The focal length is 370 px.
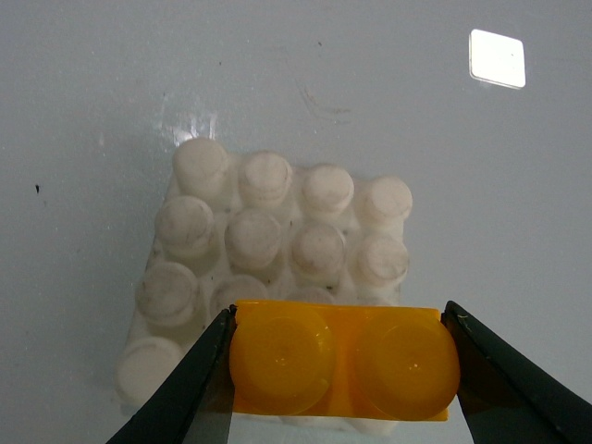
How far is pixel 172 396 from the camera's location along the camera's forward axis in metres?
0.07

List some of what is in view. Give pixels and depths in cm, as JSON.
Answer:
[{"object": "yellow block", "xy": [277, 357], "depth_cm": 8.4}, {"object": "pale tabletop", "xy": [92, 92], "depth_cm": 21.0}]

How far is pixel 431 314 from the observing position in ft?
0.30

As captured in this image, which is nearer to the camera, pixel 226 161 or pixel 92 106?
pixel 226 161

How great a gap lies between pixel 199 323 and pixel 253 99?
13.7 cm

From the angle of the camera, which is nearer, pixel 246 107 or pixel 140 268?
pixel 140 268

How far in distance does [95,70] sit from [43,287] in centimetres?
12.7

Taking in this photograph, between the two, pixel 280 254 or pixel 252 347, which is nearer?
pixel 252 347

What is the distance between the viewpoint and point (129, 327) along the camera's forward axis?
6.60 inches

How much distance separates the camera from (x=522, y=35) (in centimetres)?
27.9

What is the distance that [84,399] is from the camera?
0.531 feet

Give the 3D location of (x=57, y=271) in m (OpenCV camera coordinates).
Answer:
(-0.116, 0.021, 0.178)

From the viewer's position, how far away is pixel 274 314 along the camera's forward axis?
0.09 meters

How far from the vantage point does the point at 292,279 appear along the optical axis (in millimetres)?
167

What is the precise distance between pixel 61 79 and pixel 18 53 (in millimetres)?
29

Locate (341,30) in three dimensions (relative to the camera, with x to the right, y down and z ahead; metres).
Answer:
(0.032, -0.135, 0.252)

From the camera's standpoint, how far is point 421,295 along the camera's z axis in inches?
7.76

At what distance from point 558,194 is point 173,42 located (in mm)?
262
